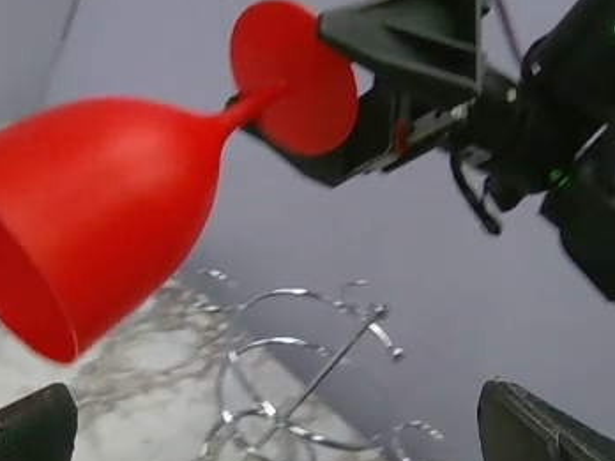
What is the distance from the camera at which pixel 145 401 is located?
0.713m

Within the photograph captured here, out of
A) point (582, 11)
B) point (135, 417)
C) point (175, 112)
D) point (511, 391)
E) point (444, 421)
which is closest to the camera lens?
point (511, 391)

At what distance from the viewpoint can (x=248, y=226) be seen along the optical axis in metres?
0.923

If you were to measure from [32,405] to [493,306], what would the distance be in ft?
2.388

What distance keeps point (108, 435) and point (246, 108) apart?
1.496ft

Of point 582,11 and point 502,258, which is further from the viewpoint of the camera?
point 502,258

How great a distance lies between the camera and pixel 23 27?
90.7 centimetres

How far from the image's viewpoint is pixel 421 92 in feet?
1.048

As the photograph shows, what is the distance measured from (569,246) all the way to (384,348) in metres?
0.480

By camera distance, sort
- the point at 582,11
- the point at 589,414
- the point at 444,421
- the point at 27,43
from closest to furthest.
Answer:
the point at 582,11 → the point at 589,414 → the point at 444,421 → the point at 27,43

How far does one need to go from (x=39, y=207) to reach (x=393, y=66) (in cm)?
16.5

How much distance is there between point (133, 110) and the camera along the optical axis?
10.10 inches

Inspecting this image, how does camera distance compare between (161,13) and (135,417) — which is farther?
(161,13)

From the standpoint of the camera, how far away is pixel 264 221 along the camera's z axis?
2.988 feet

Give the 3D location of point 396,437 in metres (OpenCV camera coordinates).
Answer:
(0.118, 0.273, 0.891)

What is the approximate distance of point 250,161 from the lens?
90.0 cm

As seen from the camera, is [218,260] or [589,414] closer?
[589,414]

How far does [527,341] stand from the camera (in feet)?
2.588

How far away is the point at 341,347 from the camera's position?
878 millimetres

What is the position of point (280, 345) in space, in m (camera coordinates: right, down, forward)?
(-0.037, 0.156, 0.933)

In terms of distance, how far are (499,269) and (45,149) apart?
0.639 meters

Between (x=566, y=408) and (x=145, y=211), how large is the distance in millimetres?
689

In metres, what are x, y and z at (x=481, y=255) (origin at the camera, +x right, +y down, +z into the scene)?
(0.199, 0.029, 0.793)
